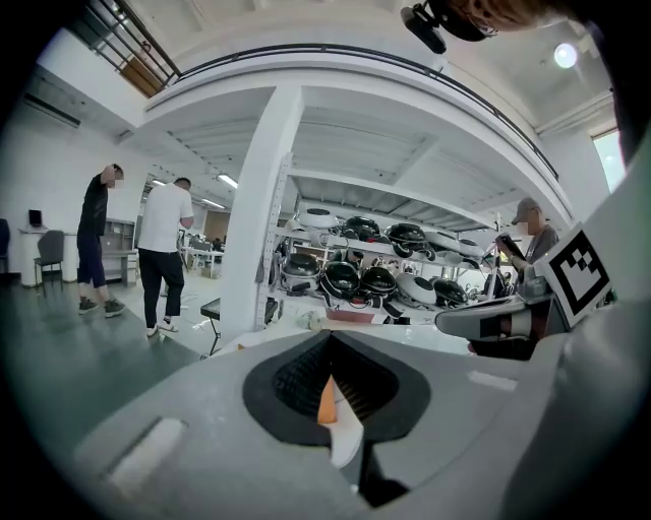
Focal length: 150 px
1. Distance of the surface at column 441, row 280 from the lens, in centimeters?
122.3 centimeters or so.
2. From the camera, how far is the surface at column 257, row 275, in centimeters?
Its depth is about 92.8 centimeters.
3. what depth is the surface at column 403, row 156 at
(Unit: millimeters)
I'd say 1844 millimeters.
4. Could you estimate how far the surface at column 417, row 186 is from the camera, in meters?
Roughly 2.461 meters.
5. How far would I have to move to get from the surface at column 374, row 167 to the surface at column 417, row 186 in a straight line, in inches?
Roughly 35.9 inches.
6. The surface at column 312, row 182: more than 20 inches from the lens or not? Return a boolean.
true
